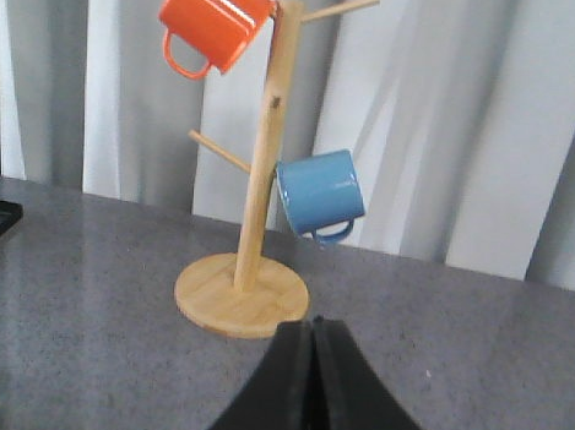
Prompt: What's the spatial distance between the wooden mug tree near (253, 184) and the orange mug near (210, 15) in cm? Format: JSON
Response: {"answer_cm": 14.8}

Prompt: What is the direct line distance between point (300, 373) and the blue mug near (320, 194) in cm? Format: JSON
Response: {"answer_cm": 42.8}

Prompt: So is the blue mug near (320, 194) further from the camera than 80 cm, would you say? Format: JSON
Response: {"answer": false}

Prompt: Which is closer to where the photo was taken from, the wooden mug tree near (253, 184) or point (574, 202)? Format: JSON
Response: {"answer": "wooden mug tree near (253, 184)"}

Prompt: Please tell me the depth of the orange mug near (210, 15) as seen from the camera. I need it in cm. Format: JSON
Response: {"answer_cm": 45.8}

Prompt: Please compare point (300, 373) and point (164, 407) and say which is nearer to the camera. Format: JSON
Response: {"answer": "point (300, 373)"}

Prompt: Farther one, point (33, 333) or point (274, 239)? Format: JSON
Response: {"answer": "point (274, 239)"}

